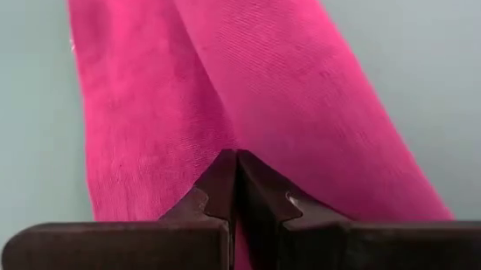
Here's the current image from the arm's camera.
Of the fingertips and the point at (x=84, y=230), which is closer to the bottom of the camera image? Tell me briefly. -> The point at (x=84, y=230) is closer to the bottom edge than the fingertips.
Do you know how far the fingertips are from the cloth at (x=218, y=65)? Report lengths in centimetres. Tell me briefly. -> roughly 4.2 centimeters
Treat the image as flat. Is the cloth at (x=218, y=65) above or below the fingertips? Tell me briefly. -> In the image, the cloth at (x=218, y=65) is above the fingertips.
